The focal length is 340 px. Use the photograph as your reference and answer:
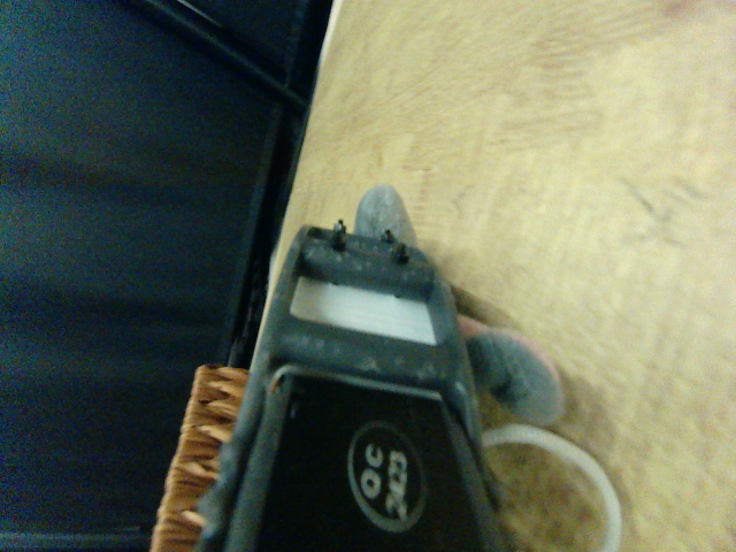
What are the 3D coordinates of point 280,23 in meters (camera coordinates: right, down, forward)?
(-0.096, -0.332, 0.488)

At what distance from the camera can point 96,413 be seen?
46.3 cm

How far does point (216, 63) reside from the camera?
1.600 feet

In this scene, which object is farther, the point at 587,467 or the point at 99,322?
the point at 99,322

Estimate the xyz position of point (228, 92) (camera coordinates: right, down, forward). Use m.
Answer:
(-0.173, -0.236, 0.496)

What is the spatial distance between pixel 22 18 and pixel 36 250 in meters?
0.287

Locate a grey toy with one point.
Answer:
(521, 374)

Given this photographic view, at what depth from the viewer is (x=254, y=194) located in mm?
520

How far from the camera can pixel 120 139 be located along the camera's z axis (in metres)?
0.455

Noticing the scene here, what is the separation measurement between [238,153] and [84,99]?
0.197 meters

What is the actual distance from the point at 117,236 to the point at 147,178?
0.288 ft

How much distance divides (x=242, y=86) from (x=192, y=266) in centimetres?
27.6

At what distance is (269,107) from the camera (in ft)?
1.698

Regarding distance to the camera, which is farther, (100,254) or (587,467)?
(100,254)

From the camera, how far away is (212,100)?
0.490 meters

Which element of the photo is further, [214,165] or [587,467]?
[214,165]

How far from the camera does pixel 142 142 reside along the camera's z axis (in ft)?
1.521

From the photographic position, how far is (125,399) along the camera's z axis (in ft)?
1.559
